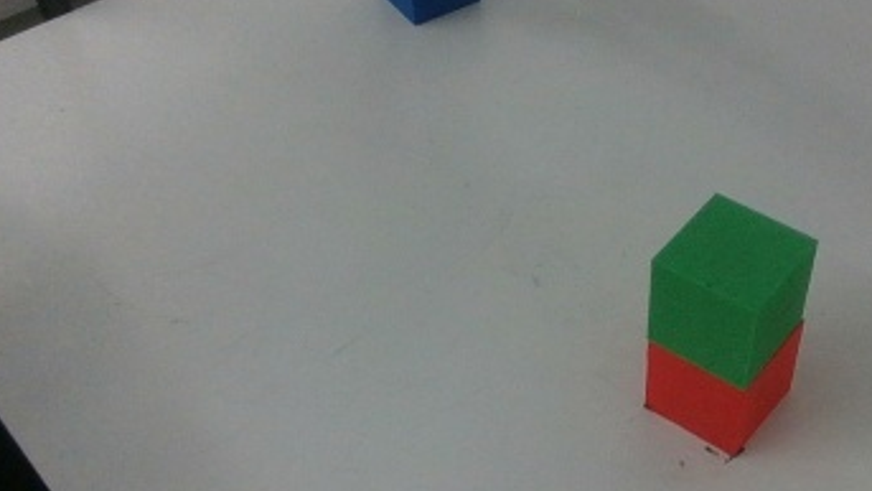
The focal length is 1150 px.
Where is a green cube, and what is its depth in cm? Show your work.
Location: (735, 263)
Edge pixels: (688, 361), (765, 217)
Apparent size = sqrt((765 - 688)^2 + (361 - 217)^2) = 163 px
True size ≈ 6.8 cm
Depth = focal length * true size / apparent size = 1150 * 6.8 / 163 = 48.0 cm
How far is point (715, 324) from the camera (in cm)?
46.6
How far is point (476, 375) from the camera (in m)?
0.550
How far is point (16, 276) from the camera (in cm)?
59.4
